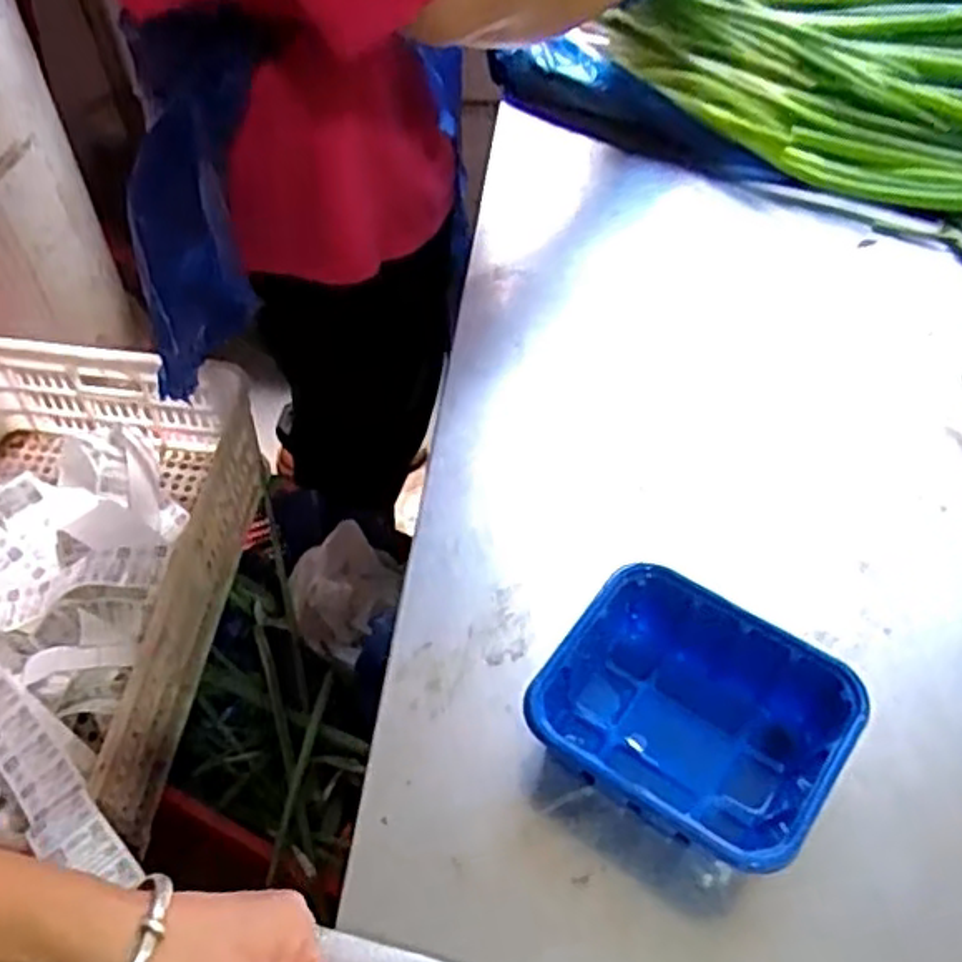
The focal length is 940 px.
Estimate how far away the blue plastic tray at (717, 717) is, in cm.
48.6
